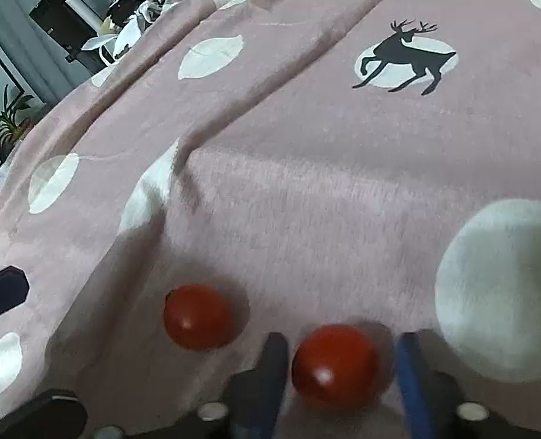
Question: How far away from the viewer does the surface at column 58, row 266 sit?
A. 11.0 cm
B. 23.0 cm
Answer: B

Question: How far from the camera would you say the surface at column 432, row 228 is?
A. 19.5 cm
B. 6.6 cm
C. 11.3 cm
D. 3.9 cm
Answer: C

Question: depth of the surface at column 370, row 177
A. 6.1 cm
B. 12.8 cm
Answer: B

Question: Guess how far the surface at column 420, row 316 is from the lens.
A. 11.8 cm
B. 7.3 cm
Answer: A

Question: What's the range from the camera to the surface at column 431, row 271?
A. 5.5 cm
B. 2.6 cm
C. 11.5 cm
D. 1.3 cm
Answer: C

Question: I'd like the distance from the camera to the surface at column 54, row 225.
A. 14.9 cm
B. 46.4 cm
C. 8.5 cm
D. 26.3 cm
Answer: D

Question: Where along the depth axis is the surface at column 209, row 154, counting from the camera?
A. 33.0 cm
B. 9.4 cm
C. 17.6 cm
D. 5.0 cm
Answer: C

